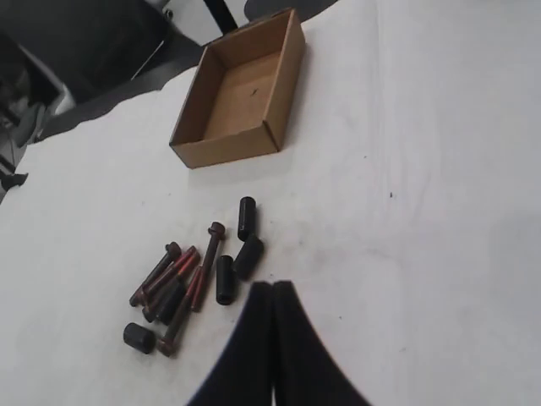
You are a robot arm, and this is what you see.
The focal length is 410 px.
Prompt: Is it the sleeves located at (248, 257) or the box located at (227, 147) that's farther from the camera?
Response: I'd go with the box.

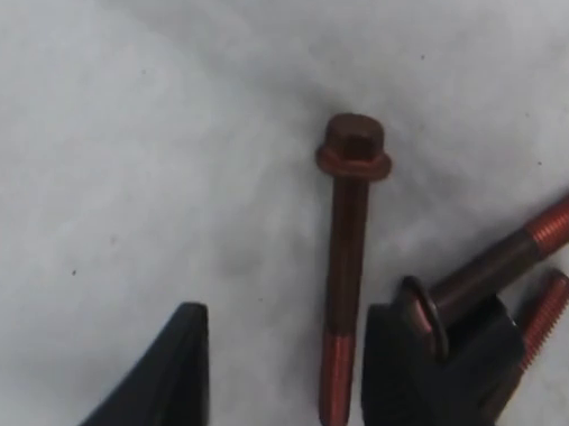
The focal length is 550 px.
Prompt: Is it point (195, 313) or the rust-red bolt located at (348, 271) that's farther from the camera?
Response: I'd go with the rust-red bolt located at (348, 271).

